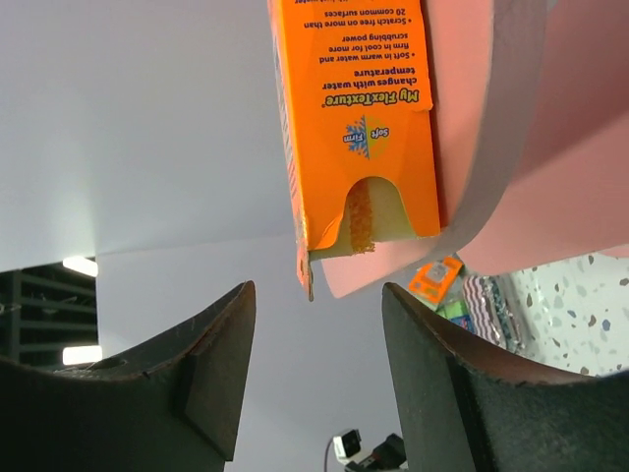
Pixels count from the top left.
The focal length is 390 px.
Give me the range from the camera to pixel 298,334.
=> roughly 111.1 cm
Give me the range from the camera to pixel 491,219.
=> roughly 39.1 cm
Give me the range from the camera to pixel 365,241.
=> roughly 12.8 cm
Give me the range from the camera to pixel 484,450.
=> roughly 6.2 cm
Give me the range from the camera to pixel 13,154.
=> roughly 55.0 cm
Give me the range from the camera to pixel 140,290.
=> roughly 108.9 cm
